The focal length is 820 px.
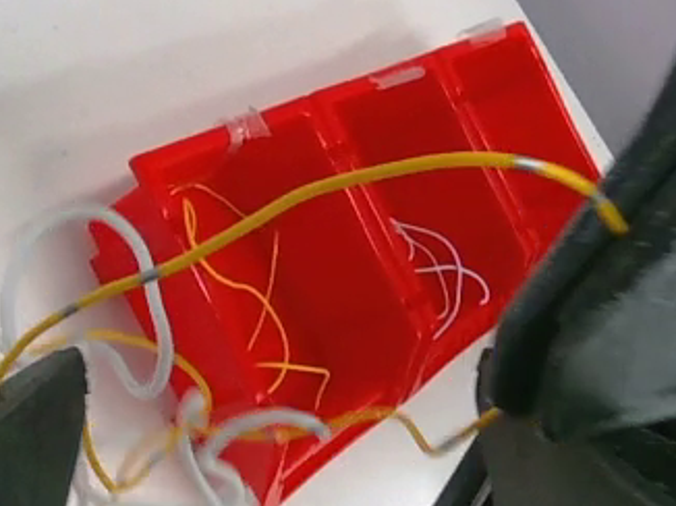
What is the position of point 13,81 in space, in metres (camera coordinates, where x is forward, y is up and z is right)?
(0.407, 0.087, -0.166)

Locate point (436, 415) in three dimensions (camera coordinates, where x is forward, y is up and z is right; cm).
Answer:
(53.9, -10.7, 6.4)

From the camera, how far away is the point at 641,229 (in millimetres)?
106

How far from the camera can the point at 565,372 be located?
0.331 ft

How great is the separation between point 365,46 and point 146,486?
1.175 feet

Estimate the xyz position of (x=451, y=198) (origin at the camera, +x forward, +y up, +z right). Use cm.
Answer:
(53.0, 3.5, 7.2)

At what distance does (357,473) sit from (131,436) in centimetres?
14.8

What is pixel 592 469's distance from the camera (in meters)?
0.10

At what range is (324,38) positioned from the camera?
1.886 ft

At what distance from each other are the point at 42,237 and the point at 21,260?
0.02 m

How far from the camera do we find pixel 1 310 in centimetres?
36.8

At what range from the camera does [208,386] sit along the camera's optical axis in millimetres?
381

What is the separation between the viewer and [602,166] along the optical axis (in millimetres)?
806

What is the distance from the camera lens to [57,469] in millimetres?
130

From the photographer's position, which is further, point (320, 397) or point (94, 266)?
point (320, 397)

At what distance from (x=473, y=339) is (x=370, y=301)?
0.372ft

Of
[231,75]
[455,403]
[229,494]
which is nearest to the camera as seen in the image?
[229,494]

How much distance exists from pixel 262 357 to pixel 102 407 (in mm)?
88

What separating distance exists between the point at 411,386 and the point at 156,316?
0.16m

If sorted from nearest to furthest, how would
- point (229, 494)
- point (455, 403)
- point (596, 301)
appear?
point (596, 301), point (229, 494), point (455, 403)

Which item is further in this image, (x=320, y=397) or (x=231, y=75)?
(x=231, y=75)

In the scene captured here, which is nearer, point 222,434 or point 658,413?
point 658,413

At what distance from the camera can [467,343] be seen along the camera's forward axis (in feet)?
1.71
